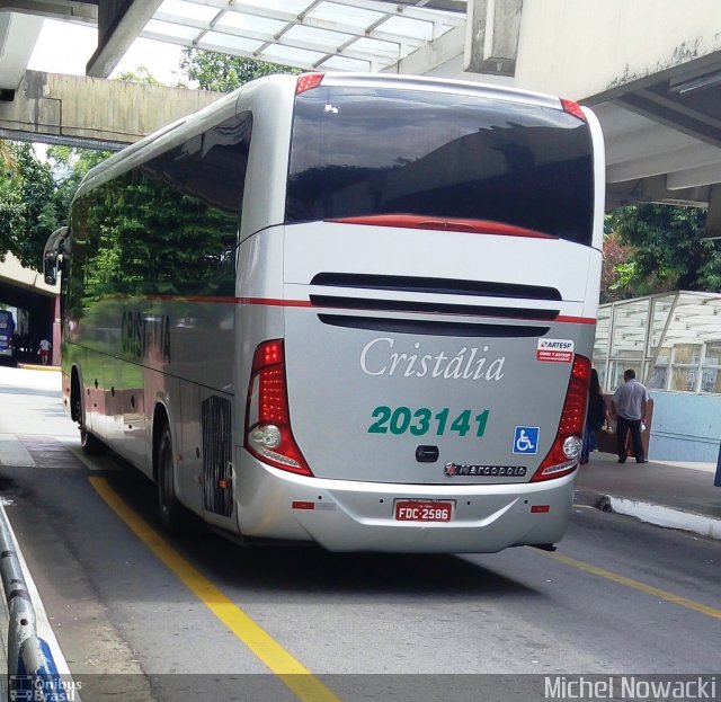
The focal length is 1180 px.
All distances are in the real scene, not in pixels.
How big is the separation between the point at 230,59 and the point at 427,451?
175ft

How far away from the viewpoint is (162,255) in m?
10.3

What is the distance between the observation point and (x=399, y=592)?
27.8ft

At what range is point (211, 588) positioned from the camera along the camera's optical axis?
824cm

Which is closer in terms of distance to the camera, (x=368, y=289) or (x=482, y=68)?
(x=368, y=289)

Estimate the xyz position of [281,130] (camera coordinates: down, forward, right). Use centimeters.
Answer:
(-147, 782, -53)

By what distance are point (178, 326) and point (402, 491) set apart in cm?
272

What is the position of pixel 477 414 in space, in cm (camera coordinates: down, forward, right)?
(44, 823, 82)

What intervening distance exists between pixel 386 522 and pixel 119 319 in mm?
5380

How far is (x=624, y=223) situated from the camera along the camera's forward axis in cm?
3306

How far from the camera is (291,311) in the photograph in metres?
7.79

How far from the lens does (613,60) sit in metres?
13.7

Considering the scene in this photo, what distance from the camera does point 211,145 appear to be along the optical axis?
9.15m

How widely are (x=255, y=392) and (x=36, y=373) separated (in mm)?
41817

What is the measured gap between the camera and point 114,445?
13.0 meters

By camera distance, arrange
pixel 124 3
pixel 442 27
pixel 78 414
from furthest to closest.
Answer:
pixel 442 27
pixel 78 414
pixel 124 3

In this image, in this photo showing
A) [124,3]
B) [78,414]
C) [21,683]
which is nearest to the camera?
[21,683]

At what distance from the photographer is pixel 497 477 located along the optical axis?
8297 mm

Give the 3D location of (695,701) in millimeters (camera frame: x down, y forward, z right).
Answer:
(1816, 6094, 1737)

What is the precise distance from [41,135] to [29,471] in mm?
10033

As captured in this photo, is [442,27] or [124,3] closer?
[124,3]

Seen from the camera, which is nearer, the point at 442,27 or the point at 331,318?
the point at 331,318

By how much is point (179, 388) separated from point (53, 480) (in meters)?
4.67
